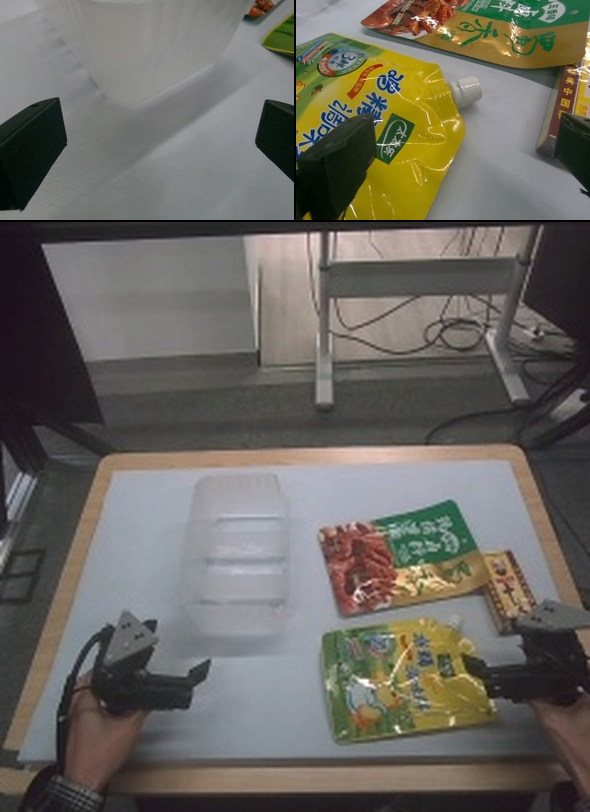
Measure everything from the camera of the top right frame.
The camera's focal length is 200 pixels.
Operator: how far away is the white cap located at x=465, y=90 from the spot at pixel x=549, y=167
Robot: About 8.0 centimetres apart.
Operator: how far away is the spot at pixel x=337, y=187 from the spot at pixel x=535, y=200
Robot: About 11.7 centimetres apart.
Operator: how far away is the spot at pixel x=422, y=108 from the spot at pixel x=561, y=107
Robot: About 9.6 centimetres apart.
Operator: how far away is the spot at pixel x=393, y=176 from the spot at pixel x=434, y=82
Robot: About 7.4 centimetres apart.
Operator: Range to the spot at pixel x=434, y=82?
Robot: 15.6 centimetres or so.
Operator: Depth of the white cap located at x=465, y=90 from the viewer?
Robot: Looks like 14.7 centimetres.
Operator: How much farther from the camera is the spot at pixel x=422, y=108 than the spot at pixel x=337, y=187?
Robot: 8.1 centimetres.
